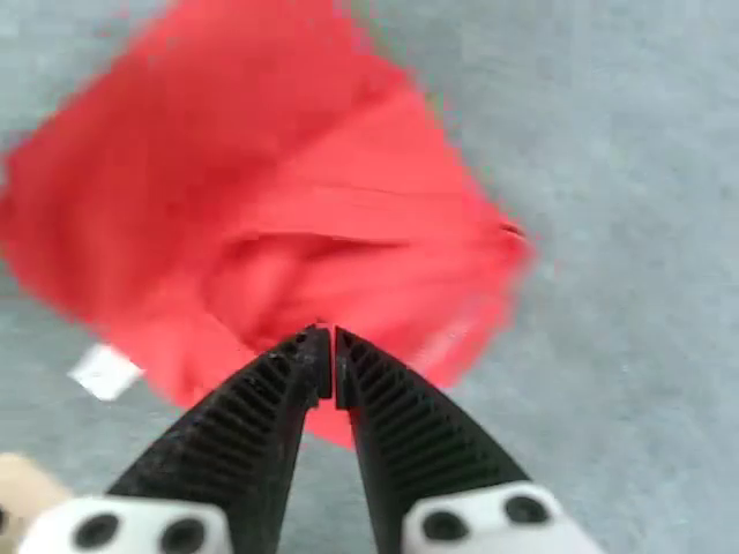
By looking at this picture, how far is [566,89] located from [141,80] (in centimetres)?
16.8

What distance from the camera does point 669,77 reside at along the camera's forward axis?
0.714 ft

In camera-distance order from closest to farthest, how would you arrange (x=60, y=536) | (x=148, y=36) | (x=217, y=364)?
(x=60, y=536), (x=148, y=36), (x=217, y=364)

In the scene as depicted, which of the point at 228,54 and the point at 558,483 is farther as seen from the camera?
the point at 558,483

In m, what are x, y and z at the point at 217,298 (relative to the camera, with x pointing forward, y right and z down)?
(0.228, -0.063, 0.012)

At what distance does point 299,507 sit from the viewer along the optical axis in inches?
10.38

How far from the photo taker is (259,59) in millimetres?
201

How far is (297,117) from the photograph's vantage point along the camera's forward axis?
208 mm

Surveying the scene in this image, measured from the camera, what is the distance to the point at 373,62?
205 millimetres

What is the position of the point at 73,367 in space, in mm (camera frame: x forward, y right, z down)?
(230, -126, 43)

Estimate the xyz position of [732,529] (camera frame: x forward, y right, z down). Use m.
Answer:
(0.298, 0.213, 0.149)

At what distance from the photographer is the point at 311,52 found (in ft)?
0.662

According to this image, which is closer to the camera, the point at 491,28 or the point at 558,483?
the point at 491,28

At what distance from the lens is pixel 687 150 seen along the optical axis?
22.8cm

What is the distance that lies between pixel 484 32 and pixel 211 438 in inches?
7.19

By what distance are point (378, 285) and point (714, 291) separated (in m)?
0.161

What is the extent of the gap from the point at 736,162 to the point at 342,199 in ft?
0.572

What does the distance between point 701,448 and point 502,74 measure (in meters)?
0.222

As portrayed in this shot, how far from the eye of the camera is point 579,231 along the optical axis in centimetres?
23.4

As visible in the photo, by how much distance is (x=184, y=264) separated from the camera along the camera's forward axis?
0.223 m

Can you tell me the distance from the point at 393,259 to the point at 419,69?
0.078 metres

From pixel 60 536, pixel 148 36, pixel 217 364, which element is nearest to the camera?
pixel 60 536

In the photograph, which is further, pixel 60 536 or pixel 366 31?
pixel 366 31
